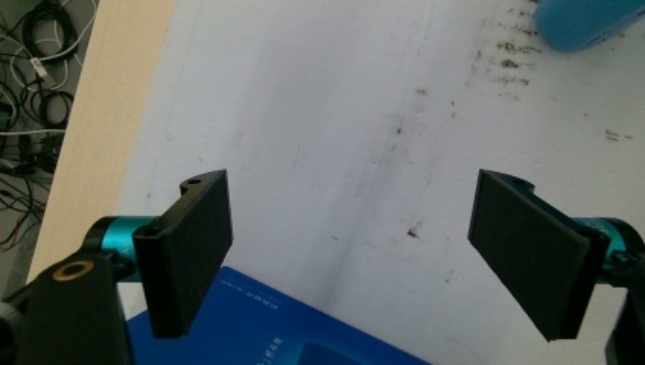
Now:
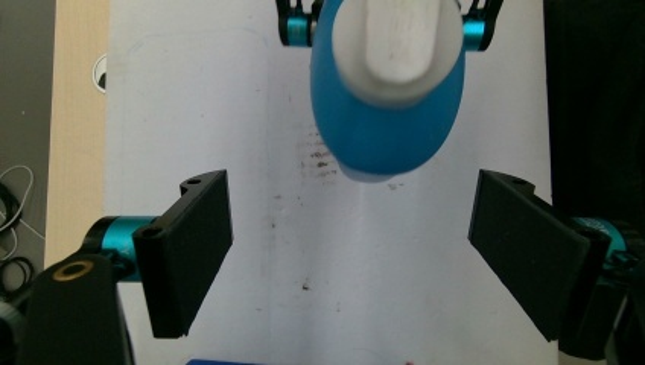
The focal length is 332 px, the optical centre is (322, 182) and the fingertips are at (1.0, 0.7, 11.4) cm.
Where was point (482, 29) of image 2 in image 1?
out of view
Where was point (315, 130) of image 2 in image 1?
[522, 9]
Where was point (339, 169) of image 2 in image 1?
[536, 80]
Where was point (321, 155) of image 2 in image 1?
[515, 50]
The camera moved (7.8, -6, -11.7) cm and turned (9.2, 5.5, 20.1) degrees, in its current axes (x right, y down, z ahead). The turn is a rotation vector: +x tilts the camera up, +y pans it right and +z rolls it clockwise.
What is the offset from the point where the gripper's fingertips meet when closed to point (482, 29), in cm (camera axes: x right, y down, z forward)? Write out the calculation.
Same point in image 1: out of view, so can't triangulate
Estimated depth ≈ 13.9 cm
Right of the camera = (x − centre x) × depth / focal length = (482 − 322) × 13.9 / 332 = 6.7 cm
Down from the camera = (y − centre y) × depth / focal length = (29 − 182) × 13.9 / 332 = -6.4 cm
Offset = (right, down, depth) − fingertips = (6.7, -6.4, 13.9) − (1.0, 0.7, 11.4) = (5.7, -7.1, 2.5) cm
Between the fingers? no
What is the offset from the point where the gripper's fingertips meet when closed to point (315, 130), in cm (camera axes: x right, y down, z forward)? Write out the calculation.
Same point in image 1: (522, 9)
Lens distortion: small
Corrected for the turn = (522, 9) rotated by (-9.2, -5.5, -20.1) degrees = (415, 32)
Shift in x = 415 − 315 = 100 px
Pixels from centre = 415 − 322 = 93 px
Depth = (focal length × move right − pixels from centre × move ahead) / shift = (332 × 7.8 − 93 × (-11.7)) / 100 = (2589.6 − (-1088.1)) / 100 = 3677.7 / 100 = 36.8 cm
Right of the camera = (x − centre x) × depth / focal length = (315 − 322) × 36.8 / 332 = -0.8 cm
Down from the camera = (y − centre y) × depth / focal length = (130 − 182) × 36.8 / 332 = -5.8 cm
Offset = (right, down, depth) − fingertips = (-0.8, -5.8, 36.8) − (1.0, 0.7, 11.4) = (-1.8, -6.5, 25.4) cm
Between the fingers? no
